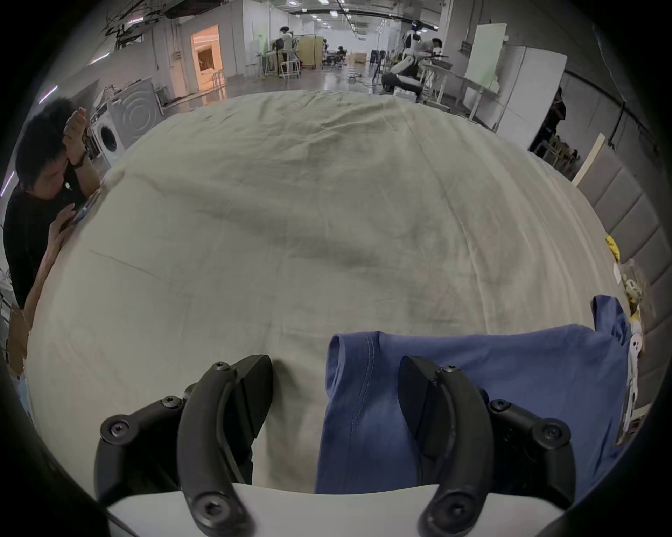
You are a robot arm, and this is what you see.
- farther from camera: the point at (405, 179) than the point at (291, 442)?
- yep
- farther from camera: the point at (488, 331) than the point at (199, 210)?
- nope
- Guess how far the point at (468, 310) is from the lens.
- about 0.116 m
